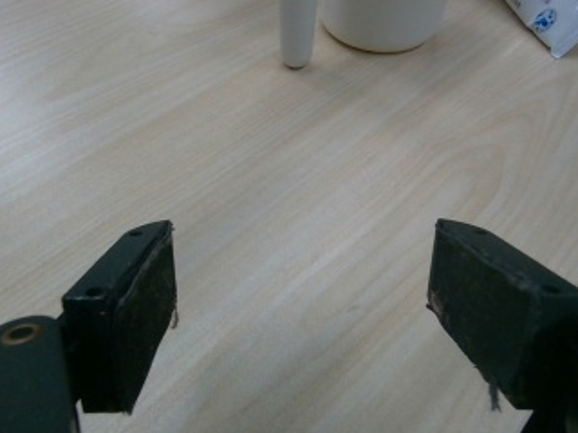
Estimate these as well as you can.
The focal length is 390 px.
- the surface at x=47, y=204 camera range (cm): 16
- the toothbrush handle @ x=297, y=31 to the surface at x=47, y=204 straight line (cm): 14
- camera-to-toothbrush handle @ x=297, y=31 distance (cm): 19
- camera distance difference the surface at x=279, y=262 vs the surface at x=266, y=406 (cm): 3
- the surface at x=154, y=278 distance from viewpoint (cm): 8
